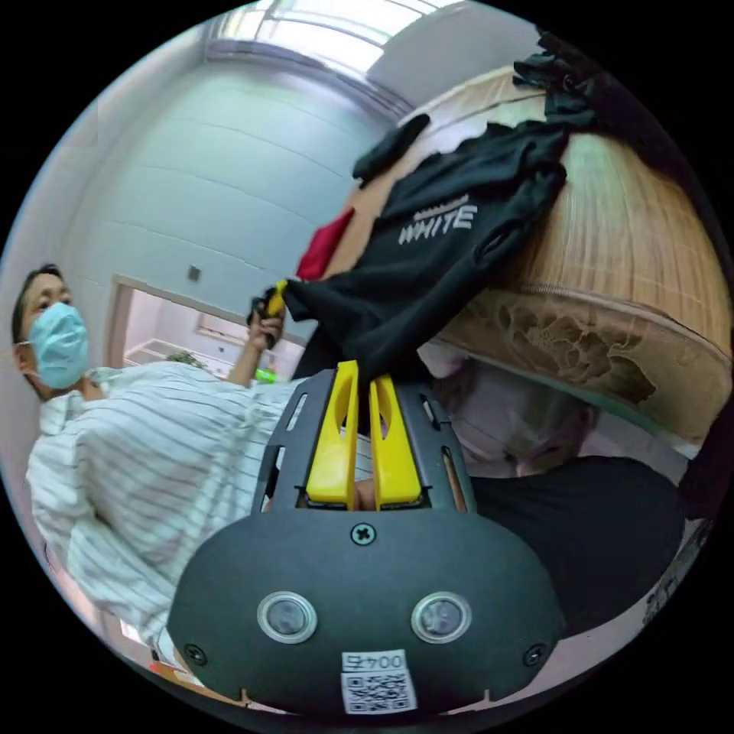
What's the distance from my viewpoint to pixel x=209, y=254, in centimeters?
145.5
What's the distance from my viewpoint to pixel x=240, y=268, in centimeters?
164.0
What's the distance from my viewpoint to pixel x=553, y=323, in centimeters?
20.6
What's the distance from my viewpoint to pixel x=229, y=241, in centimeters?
149.5
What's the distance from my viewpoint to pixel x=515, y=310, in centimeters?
24.8
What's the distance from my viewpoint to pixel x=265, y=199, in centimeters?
147.2
